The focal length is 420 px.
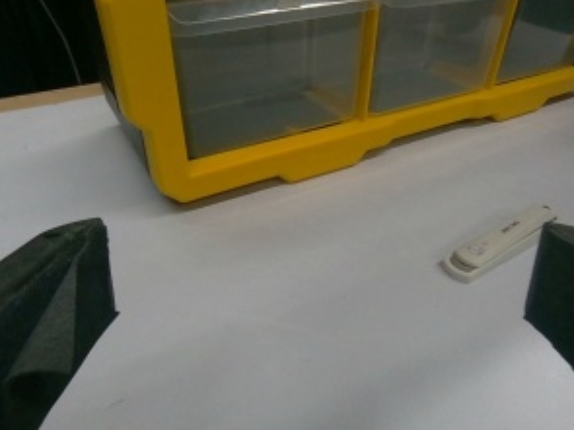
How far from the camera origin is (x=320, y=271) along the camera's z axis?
0.651 ft

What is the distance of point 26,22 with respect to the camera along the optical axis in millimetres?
1155

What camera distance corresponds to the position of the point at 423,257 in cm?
20.7

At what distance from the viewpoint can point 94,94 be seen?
385 millimetres

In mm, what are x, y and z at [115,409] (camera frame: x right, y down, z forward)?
(-58, 66, 141)

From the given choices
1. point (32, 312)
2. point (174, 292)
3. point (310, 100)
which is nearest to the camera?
point (32, 312)

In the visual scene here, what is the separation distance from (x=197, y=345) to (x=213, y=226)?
76 mm

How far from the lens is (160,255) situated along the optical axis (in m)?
0.206

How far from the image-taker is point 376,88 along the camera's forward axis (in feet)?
0.882

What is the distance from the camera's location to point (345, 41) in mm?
238

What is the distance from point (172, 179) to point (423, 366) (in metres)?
0.145

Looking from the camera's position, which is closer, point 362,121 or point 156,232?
point 156,232

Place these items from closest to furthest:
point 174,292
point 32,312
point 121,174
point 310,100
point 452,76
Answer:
point 32,312, point 174,292, point 310,100, point 121,174, point 452,76

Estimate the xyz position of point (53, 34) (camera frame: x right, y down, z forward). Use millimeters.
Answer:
(-679, -527, 1202)

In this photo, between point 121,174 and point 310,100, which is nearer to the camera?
point 310,100

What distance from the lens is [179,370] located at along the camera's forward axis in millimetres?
154

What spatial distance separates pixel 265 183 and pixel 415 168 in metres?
0.100

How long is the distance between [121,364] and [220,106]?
134 mm

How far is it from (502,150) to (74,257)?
300mm

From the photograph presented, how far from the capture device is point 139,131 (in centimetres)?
21.6

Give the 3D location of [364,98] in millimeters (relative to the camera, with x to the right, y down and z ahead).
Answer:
(48, -73, 264)

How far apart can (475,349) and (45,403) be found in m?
0.150

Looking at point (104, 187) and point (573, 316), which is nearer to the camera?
point (573, 316)
